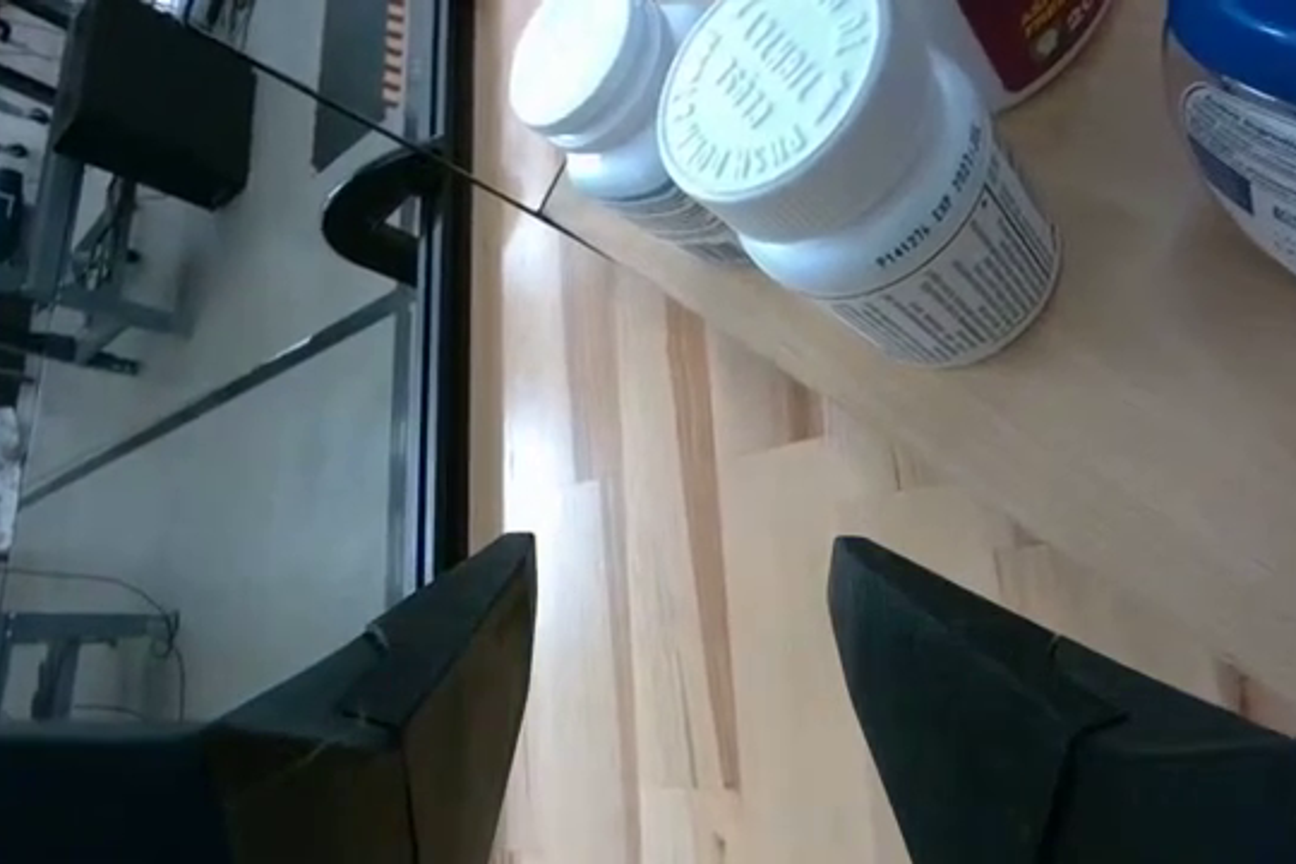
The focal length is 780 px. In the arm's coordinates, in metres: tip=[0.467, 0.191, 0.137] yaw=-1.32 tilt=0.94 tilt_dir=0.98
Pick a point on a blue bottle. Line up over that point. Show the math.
Blue bottle: at (1294, 121)
Going straight down, the gripper lands at: (969, 613)
Error right in the picture ~ 0.075 m
Error up in the picture ~ 0.054 m
Picture right, in the arm's axes = (cos(yaw), sin(yaw)) = (cos(-1.32), sin(-1.32)) = (0.248, -0.969)
Picture up, in the arm's axes = (-sin(yaw), cos(yaw)) = (0.969, 0.248)
Move = error right * picture right + error up * picture up = 0.075 * (0.248, -0.969) + 0.054 * (0.969, 0.248) = (0.071, -0.059) m
Target = tip + move = (0.467, 0.191) + (0.071, -0.059) = (0.538, 0.132) m
Length of the move = sqrt(0.071**2 + (-0.059)**2) = 0.092 m
Lined up to begin with (within 0.02 m)? 0.092 >= 0.02, so no
